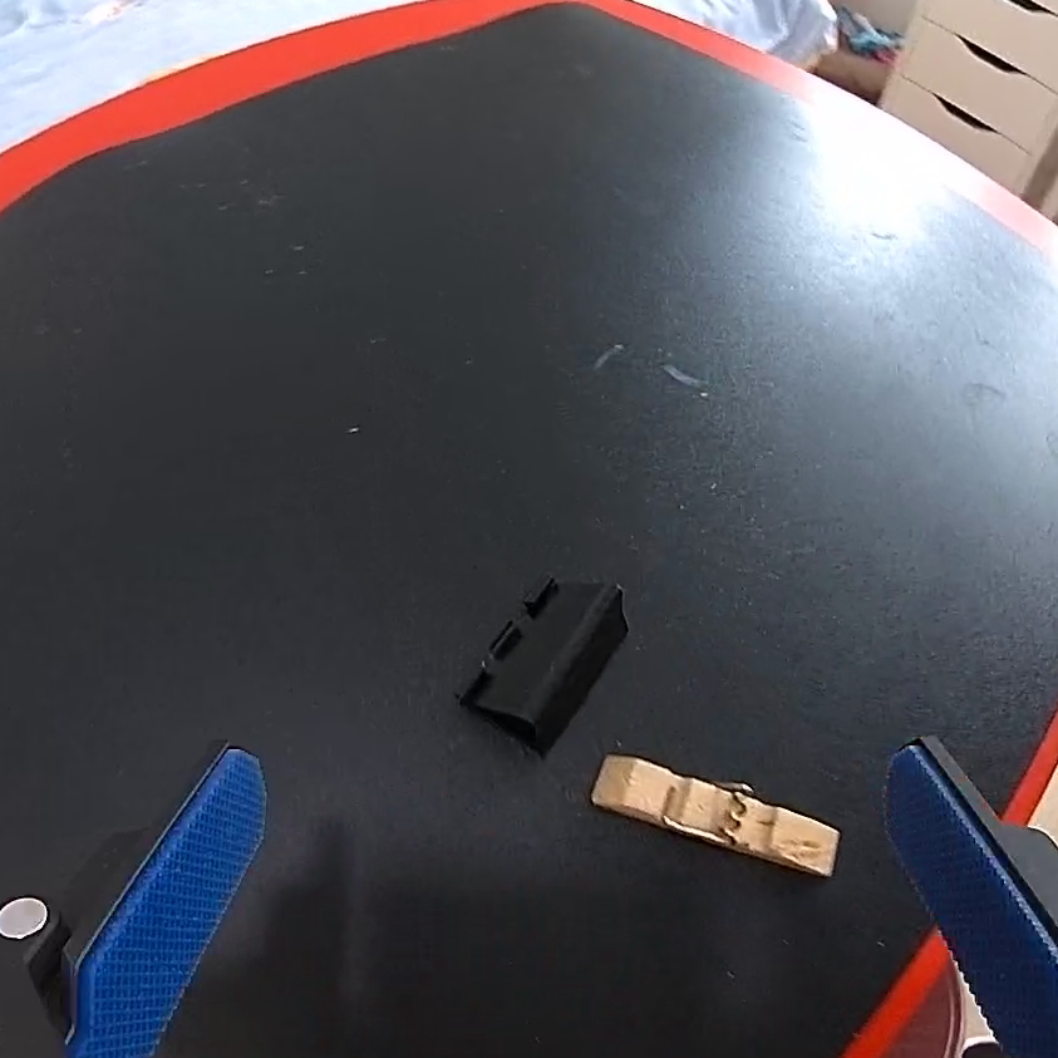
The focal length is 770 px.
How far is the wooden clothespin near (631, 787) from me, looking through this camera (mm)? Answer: The camera is 165 millimetres from the wooden clothespin near (631, 787).
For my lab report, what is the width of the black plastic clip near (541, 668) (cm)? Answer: Around 2.6 centimetres across.
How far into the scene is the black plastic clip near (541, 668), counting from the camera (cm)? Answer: Roughly 17.3 centimetres.
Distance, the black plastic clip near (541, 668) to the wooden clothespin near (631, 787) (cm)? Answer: approx 3.4 centimetres
